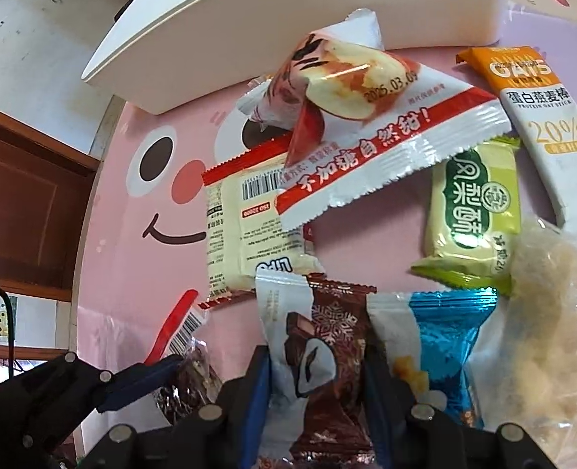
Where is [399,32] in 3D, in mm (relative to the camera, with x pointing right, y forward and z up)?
(62, 148, 125)

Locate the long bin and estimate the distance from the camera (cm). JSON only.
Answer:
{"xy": [314, 24], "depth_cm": 15.3}

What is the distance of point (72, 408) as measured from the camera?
0.109 meters

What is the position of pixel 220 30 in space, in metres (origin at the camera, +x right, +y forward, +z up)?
(-0.045, 0.160, 0.130)

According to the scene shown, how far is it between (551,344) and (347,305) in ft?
0.255

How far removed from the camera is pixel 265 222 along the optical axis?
0.523 feet

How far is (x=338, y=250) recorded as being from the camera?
14.8cm

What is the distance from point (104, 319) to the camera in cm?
22.5

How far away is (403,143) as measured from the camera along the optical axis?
10.8cm

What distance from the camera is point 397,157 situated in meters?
0.108

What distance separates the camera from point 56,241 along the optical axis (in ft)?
5.128

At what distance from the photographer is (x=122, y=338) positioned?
0.683ft

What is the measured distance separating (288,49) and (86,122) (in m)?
2.123

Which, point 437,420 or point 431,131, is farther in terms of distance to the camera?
point 431,131

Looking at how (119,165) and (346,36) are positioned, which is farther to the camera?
(119,165)

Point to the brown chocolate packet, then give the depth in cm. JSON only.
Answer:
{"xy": [319, 370], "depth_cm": 10.1}

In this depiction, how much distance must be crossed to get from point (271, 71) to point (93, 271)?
0.234 metres

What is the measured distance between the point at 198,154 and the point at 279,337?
0.521 ft

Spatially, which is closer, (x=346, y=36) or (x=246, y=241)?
(x=346, y=36)
